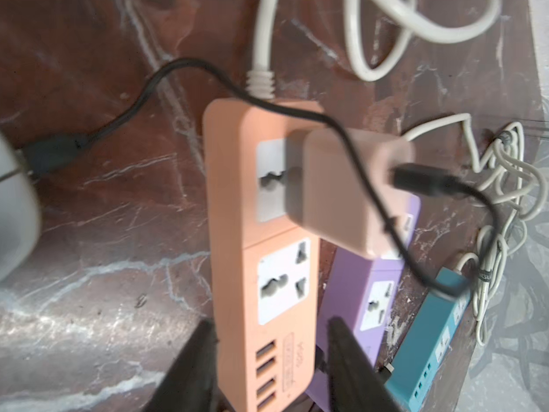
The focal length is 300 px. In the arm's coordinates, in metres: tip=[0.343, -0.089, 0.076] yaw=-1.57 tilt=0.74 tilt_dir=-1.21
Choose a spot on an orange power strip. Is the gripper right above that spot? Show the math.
Orange power strip: at (263, 268)
Where the gripper would land: (185, 252)
Offset right in the picture ≈ 0.023 m
Offset up in the picture ≈ -0.003 m
Picture right, in the arm's axes = (cos(yaw), sin(yaw)) = (cos(-1.57), sin(-1.57)) = (0.001, -1.000)
Picture up, in the arm's axes = (-sin(yaw), cos(yaw)) = (1.000, 0.001)
Move = offset right × picture right + offset up × picture up = 0.023 × (0.001, -1.000) + (-0.003) × (1.000, 0.001) = (-0.003, -0.023) m
New position = tip + move = (0.343, -0.089) + (-0.003, -0.023) = (0.340, -0.112) m
Distance to move = √((-0.003)² + (-0.023)²) = 0.023 m
Lined up (within 0.02 m)? 0.023 ≥ 0.02, so no
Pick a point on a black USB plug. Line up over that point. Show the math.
Black USB plug: at (423, 179)
Where the gripper would land: (185, 252)
Offset right in the picture ≈ 0.041 m
Offset up in the picture ≈ 0.046 m
Picture right, in the arm's axes = (cos(yaw), sin(yaw)) = (cos(-1.57), sin(-1.57)) = (0.001, -1.000)
Picture up, in the arm's axes = (-sin(yaw), cos(yaw)) = (1.000, 0.001)
Move = offset right × picture right + offset up × picture up = 0.041 × (0.001, -1.000) + 0.046 × (1.000, 0.001) = (0.046, -0.041) m
New position = tip + move = (0.343, -0.089) + (0.046, -0.041) = (0.389, -0.130) m
Distance to move = √(0.046² + (-0.041)²) = 0.062 m
Lined up before moving (within 0.02 m)? 0.062 ≥ 0.02, so no
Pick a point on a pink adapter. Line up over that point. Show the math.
Pink adapter: at (350, 191)
Where the gripper would land: (185, 252)
Offset right in the picture ≈ 0.034 m
Offset up in the picture ≈ 0.038 m
Picture right, in the arm's axes = (cos(yaw), sin(yaw)) = (cos(-1.57), sin(-1.57)) = (0.001, -1.000)
Picture up, in the arm's axes = (-sin(yaw), cos(yaw)) = (1.000, 0.001)
Move = offset right × picture right + offset up × picture up = 0.034 × (0.001, -1.000) + 0.038 × (1.000, 0.001) = (0.038, -0.034) m
New position = tip + move = (0.343, -0.089) + (0.038, -0.034) = (0.381, -0.123) m
Distance to move = √(0.038² + (-0.034)²) = 0.051 m
Lined up before moving (within 0.02 m)? 0.051 ≥ 0.02, so no
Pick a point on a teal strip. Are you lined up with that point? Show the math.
Teal strip: at (428, 350)
Where the gripper would land: (185, 252)
Offset right in the picture ≈ 0.262 m
Offset up in the picture ≈ -0.195 m
Picture right, in the arm's axes = (cos(yaw), sin(yaw)) = (cos(-1.57), sin(-1.57)) = (0.001, -1.000)
Picture up, in the arm's axes = (-sin(yaw), cos(yaw)) = (1.000, 0.001)
Move = offset right × picture right + offset up × picture up = 0.262 × (0.001, -1.000) + (-0.195) × (1.000, 0.001) = (-0.195, -0.262) m
New position = tip + move = (0.343, -0.089) + (-0.195, -0.262) = (0.148, -0.351) m
Distance to move = √((-0.195)² + (-0.262)²) = 0.327 m
Lined up (within 0.02 m)? 0.327 ≥ 0.02, so no
